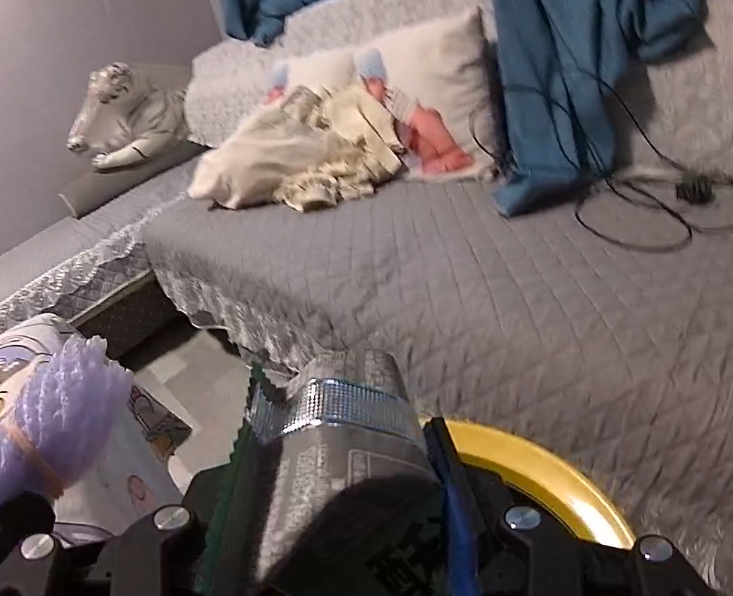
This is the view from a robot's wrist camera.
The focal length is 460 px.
**Say whether the spot at pixel column 186, row 524 is located less than 200 mm from the camera that shot this. Yes or no?**
Yes.

**Give me the range from the camera to the spot at pixel column 188, row 544. I need it in millimeters. Just the number.**
72

**If I drew a straight line from the spot at pixel column 131, row 210 to the spot at pixel column 247, row 21, how long would it be? I need it in millimeters. Just the number.**
897

**In this image, is the spot at pixel column 131, row 210 over 600 mm away from the camera? Yes or no?**
Yes.

**Find how much deeper the spot at pixel column 125, row 246 is than the spot at pixel column 285, row 292 in this image. I need it in millimeters. Just the number.**
560

**Please tell me whether the spot at pixel column 62, row 503 or the spot at pixel column 247, row 21 is farther from the camera.**
spot at pixel column 247, row 21

